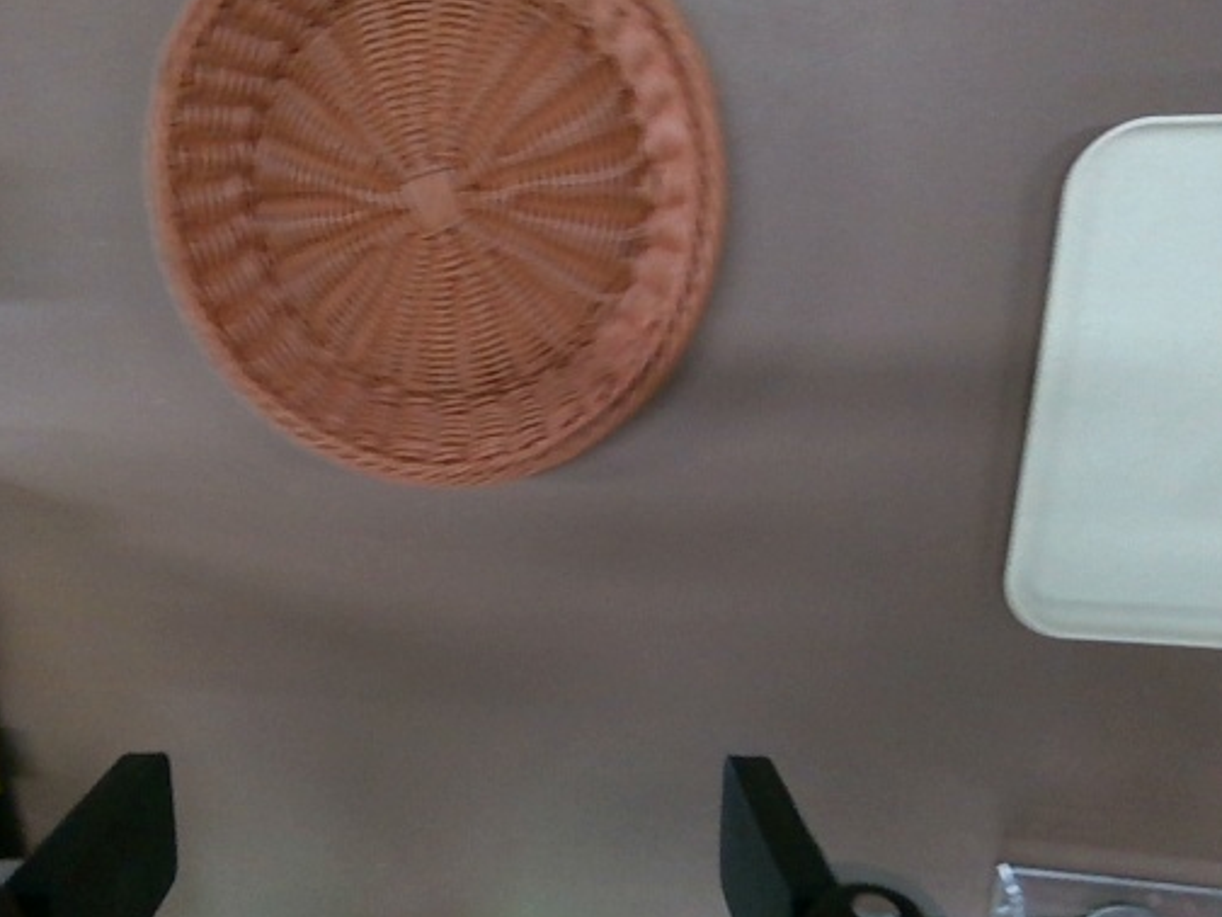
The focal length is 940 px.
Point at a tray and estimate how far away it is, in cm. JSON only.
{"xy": [1177, 384], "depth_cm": 46.5}
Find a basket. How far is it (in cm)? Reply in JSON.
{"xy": [437, 173], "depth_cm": 49.6}
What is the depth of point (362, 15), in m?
0.48
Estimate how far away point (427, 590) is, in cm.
58.9
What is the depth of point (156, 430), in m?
0.59
